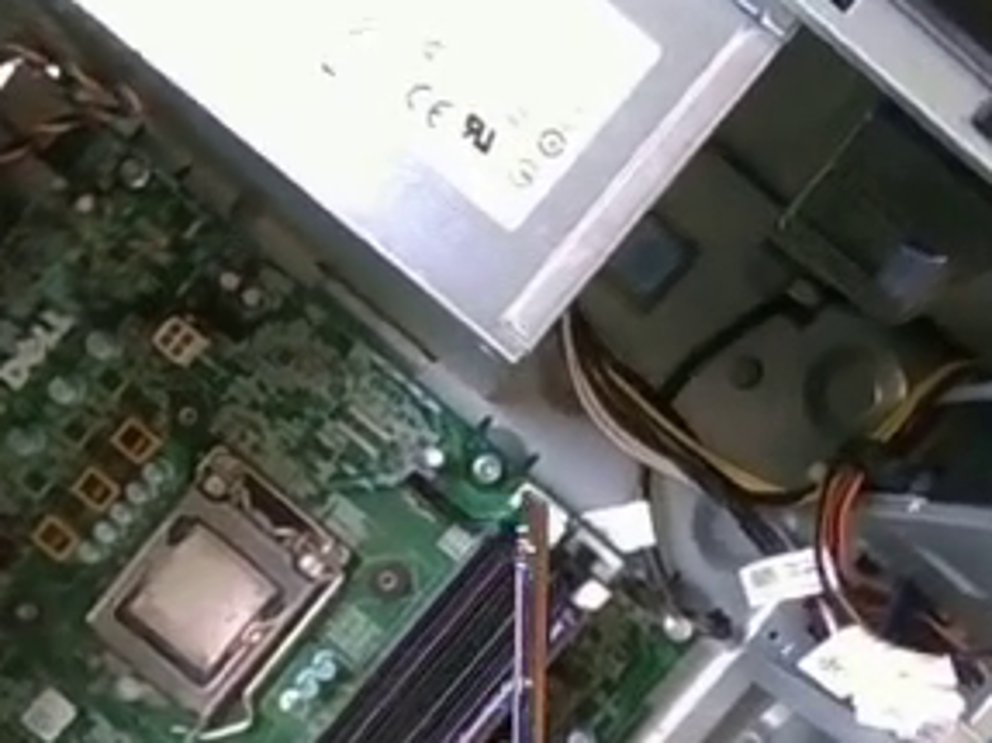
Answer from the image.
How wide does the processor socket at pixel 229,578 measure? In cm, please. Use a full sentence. The physical width of the processor socket at pixel 229,578 comes out to 6.6 centimeters.
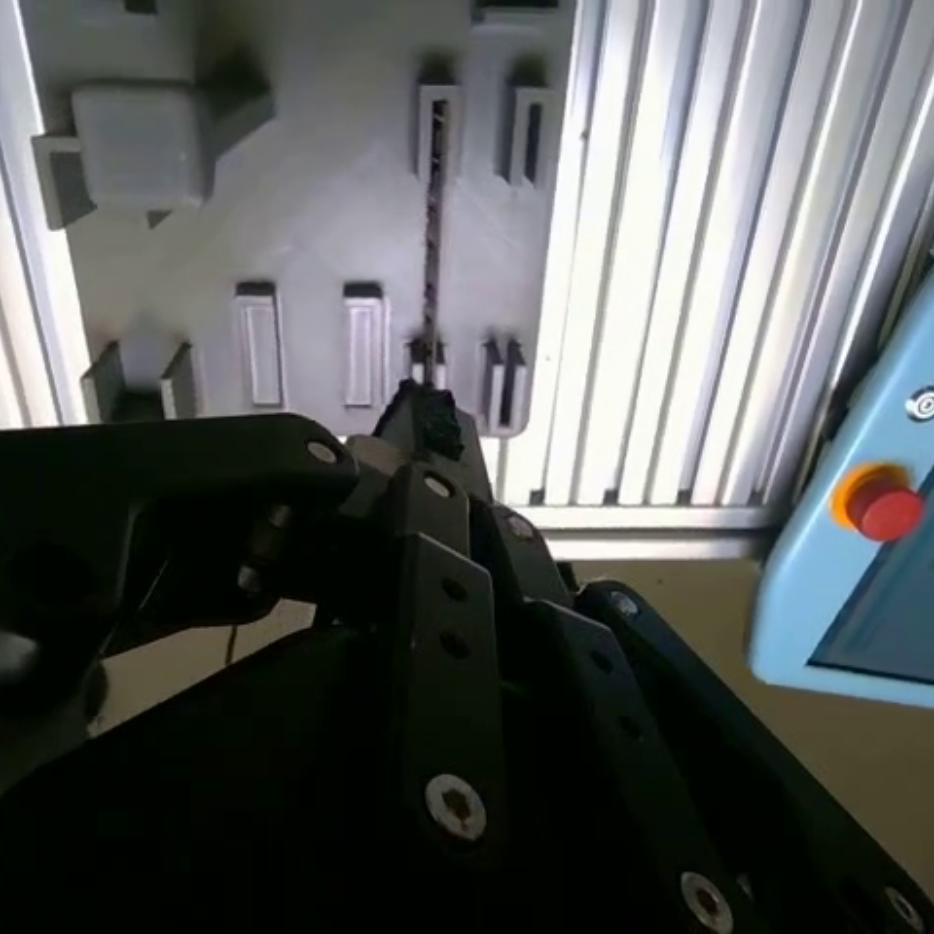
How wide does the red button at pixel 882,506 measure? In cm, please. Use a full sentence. The physical width of the red button at pixel 882,506 comes out to 3.0 centimeters.
